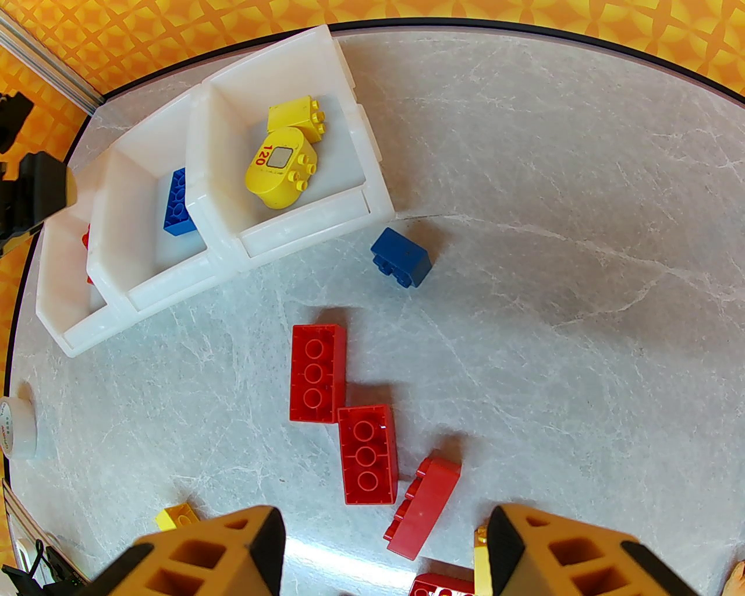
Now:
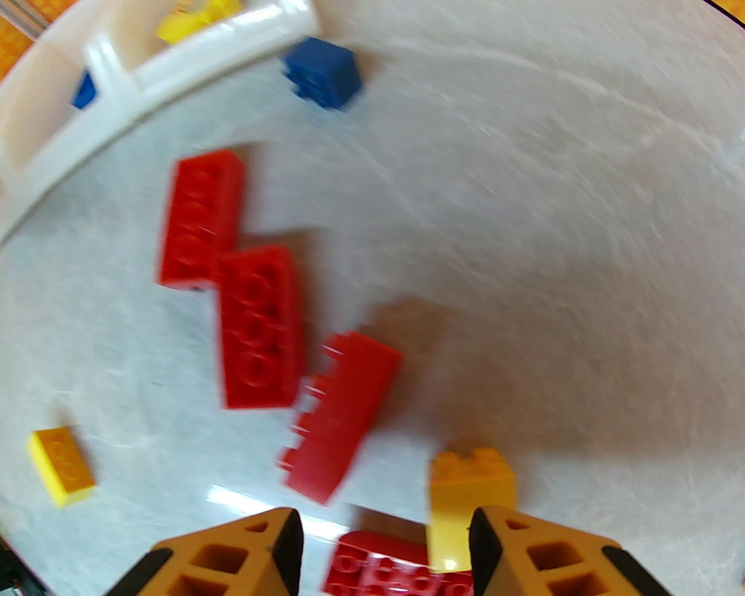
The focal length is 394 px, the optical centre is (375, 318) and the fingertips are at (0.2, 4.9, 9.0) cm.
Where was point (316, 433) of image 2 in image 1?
[408, 519]
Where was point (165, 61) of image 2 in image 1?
[267, 230]
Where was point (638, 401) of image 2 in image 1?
[613, 490]
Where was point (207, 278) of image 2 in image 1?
[329, 421]
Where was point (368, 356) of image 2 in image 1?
[440, 470]
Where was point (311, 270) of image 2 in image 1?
[400, 412]
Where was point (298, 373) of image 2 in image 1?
[395, 481]
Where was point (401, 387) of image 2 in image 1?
[459, 488]
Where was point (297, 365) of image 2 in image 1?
[394, 476]
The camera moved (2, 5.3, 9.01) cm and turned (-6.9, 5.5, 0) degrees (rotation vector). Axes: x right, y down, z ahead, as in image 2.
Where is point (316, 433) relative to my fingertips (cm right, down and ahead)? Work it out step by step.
Match in image 1: (408, 519)
Lens distortion: too large to triangulate
Depth ≈ 13.5 cm
Right of the camera ≈ -2.1 cm
Down from the camera ≈ 4.1 cm
Offset = (right, down, depth) - fingertips = (-2.1, 4.1, 13.5) - (0.2, 4.9, 9.0) = (-2.3, -0.8, 4.5) cm
Between the fingers? no
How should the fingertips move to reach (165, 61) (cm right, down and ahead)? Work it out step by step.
Match in image 1: (267, 230)
Lens distortion: too large to triangulate
Depth ≈ 15.6 cm
Right of the camera ≈ -12.0 cm
Down from the camera ≈ -14.6 cm
Offset = (right, down, depth) - fingertips = (-12.0, -14.6, 15.6) - (0.2, 4.9, 9.0) = (-12.2, -19.5, 6.6) cm
Between the fingers? no
